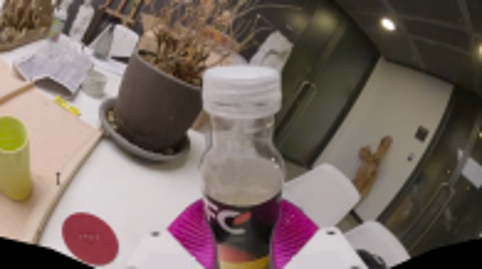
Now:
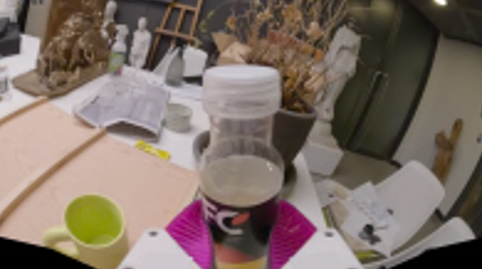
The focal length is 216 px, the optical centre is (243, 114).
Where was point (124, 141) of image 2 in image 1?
[46, 96]
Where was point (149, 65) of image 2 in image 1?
[86, 40]
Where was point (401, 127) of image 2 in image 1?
[324, 137]
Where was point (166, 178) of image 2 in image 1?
[71, 130]
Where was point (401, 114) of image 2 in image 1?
[325, 125]
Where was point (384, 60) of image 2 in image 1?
[314, 71]
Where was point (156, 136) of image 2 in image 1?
[72, 96]
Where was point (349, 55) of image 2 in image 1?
[277, 60]
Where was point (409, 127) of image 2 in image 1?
[331, 138]
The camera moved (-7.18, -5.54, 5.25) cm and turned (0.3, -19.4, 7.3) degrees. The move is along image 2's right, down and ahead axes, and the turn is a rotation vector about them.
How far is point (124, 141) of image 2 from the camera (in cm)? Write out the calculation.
Match in image 1: (46, 96)
Lens distortion: too large to triangulate
Estimated depth ≈ 46.5 cm
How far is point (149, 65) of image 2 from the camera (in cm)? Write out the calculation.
Match in image 1: (86, 40)
Lens distortion: too large to triangulate
Estimated depth ≈ 246.0 cm
